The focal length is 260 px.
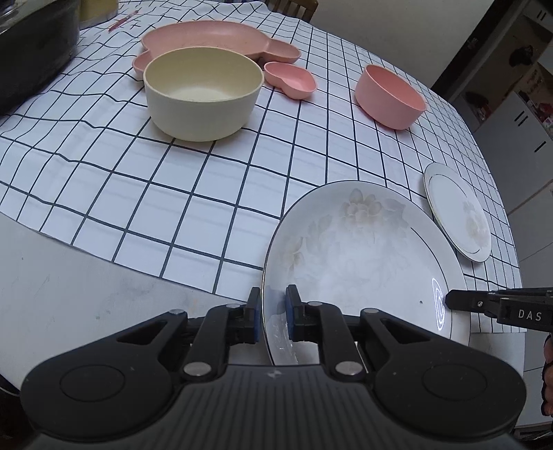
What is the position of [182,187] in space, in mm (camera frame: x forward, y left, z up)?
(203, 75, 35)

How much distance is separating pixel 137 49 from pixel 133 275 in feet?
1.109

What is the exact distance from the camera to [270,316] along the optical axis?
142mm

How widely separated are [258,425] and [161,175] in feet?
0.673

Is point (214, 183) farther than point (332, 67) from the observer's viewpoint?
No

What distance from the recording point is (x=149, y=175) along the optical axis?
0.200 metres

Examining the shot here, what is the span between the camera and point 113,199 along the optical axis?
0.590ft

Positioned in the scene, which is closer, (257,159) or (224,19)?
(257,159)

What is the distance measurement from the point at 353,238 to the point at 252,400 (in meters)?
0.177

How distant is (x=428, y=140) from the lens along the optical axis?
381 millimetres

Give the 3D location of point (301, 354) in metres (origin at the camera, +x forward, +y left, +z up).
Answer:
(0.154, -0.018, -0.081)

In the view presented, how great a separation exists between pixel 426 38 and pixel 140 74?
1355 millimetres

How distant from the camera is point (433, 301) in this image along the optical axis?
204 mm

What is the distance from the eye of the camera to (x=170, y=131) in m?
0.206

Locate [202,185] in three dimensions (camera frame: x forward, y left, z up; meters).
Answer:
(0.210, 0.060, 0.038)

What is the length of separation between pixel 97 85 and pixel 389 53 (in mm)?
1329

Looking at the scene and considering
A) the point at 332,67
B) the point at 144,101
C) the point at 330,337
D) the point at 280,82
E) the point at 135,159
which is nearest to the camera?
the point at 330,337

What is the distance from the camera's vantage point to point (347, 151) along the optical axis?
285mm

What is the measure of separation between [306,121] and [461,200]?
264 millimetres

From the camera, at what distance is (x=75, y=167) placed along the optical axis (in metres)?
0.179

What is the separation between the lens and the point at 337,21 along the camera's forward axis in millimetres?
915

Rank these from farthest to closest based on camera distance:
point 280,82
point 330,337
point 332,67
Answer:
point 332,67, point 280,82, point 330,337

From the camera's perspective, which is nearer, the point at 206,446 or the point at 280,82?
the point at 206,446
